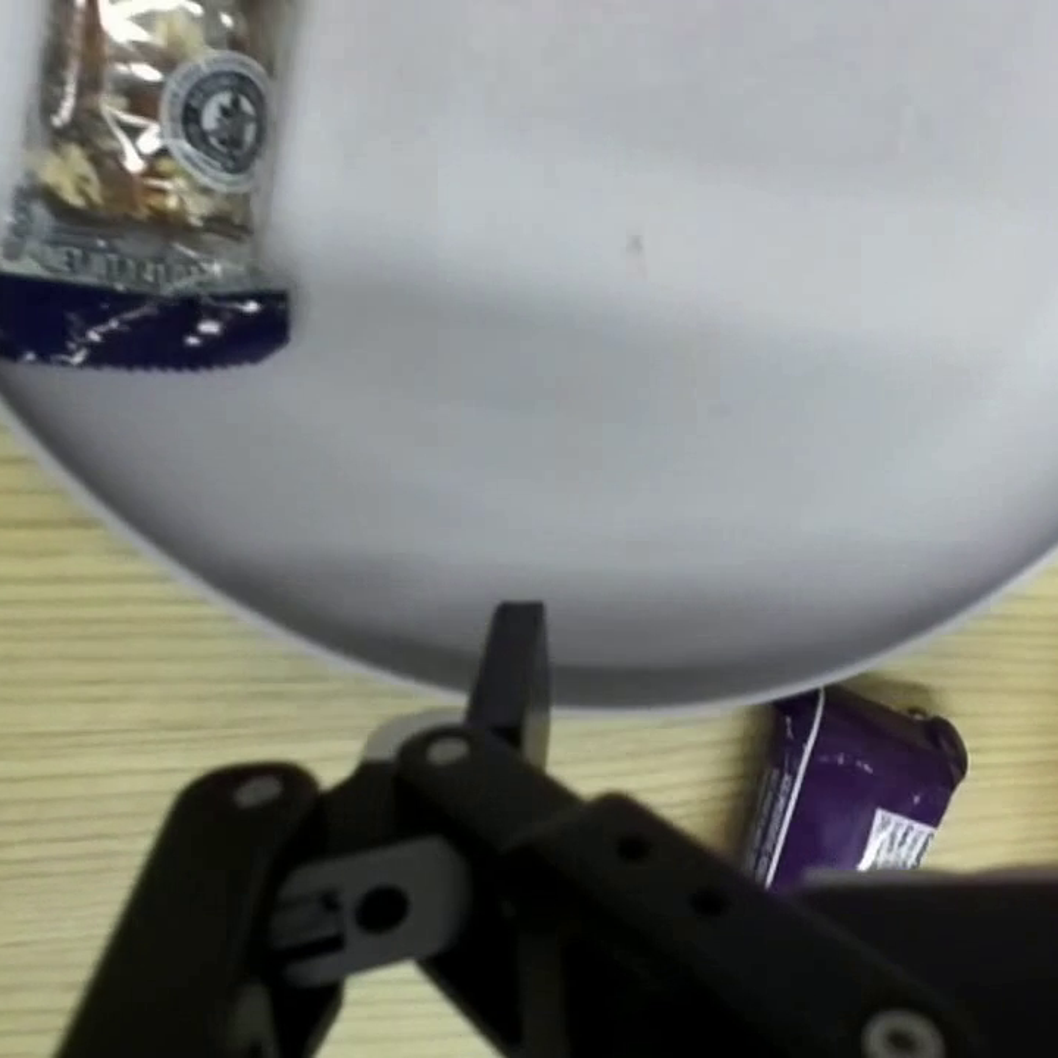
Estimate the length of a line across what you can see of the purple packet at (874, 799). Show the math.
True size: about 3.9 cm
Endpoints: (763, 780), (943, 812)
Apparent size = sqrt((943 - 763)^2 + (812 - 780)^2) = 183 px
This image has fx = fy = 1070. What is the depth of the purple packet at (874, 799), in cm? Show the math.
Depth = focal length * true size / apparent size = 1070 * 3.9 / 183 = 22.8 cm
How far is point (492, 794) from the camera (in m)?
0.105
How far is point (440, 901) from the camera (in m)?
0.106
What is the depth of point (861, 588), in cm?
22.3
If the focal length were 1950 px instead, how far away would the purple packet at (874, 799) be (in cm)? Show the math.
Depth = focal length * true size / apparent size = 1950 * 3.9 / 183 = 41.6 cm
